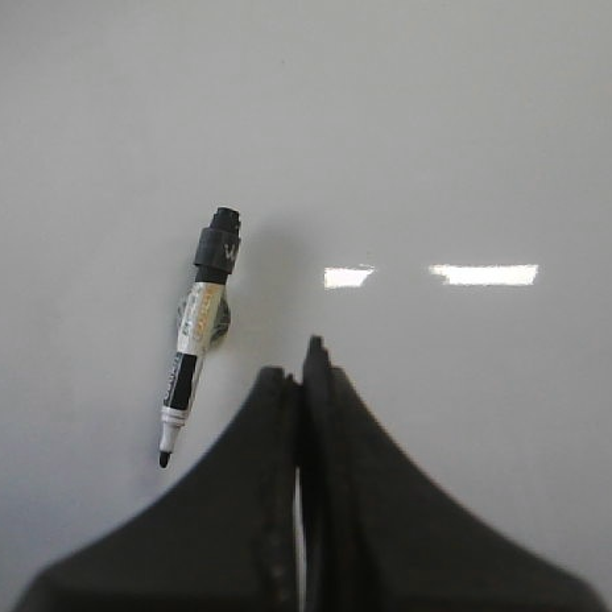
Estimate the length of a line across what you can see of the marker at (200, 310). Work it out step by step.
Physical size ≈ 14.2 cm
Opposite edges: (160, 465), (228, 208)
Apparent size = sqrt((228 - 160)^2 + (465 - 208)^2) = 266 px
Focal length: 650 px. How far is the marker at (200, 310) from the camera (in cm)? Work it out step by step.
Depth = focal length * physical size / apparent size = 650 * 14.2 / 266 = 34.7 cm
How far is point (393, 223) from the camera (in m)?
0.375
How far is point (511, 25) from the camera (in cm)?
39.1
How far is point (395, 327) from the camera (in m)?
0.369
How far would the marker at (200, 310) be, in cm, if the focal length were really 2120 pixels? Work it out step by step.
Depth = focal length * physical size / apparent size = 2120 * 14.2 / 266 = 113.2 cm
